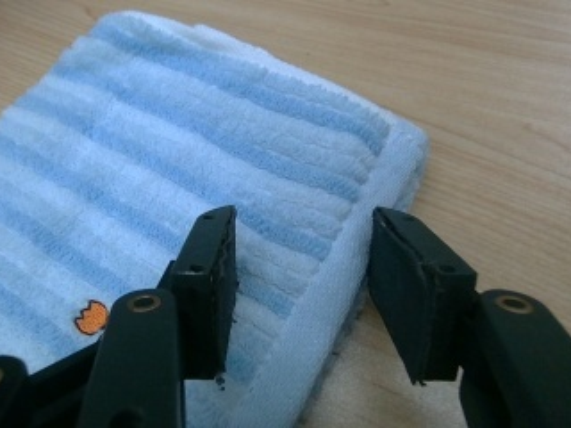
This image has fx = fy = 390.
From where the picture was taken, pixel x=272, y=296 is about 97 mm away.
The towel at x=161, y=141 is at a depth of 122 mm.
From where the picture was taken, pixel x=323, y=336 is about 91 mm away.
